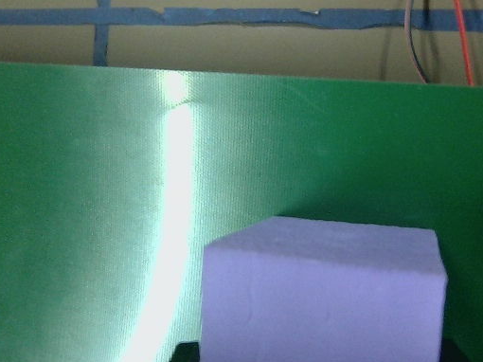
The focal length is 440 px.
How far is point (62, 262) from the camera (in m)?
0.197
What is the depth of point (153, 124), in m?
0.177
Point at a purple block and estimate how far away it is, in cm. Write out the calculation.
Pixel: (322, 311)
Edges: (203, 319), (440, 328)
Size in pixels = sqrt((440 - 203)^2 + (328 - 319)^2) = 237 px
Actual size ≈ 5.9 cm
Depth = focal length * actual size / size in pixels = 440 * 5.9 / 237 = 11.0 cm
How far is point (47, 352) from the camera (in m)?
0.202
